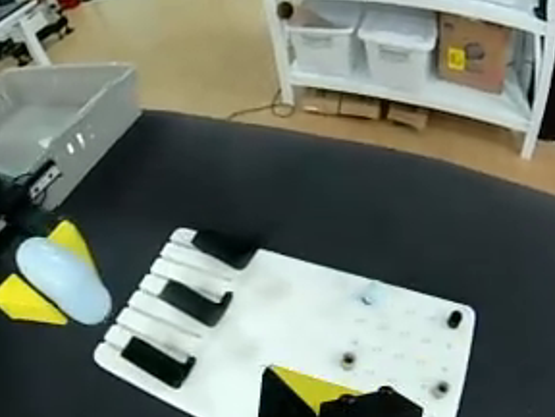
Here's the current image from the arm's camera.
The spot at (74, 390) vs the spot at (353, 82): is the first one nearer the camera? yes
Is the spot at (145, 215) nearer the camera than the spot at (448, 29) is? yes
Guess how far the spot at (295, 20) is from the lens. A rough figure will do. 1.6 metres
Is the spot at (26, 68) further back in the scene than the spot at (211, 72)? no
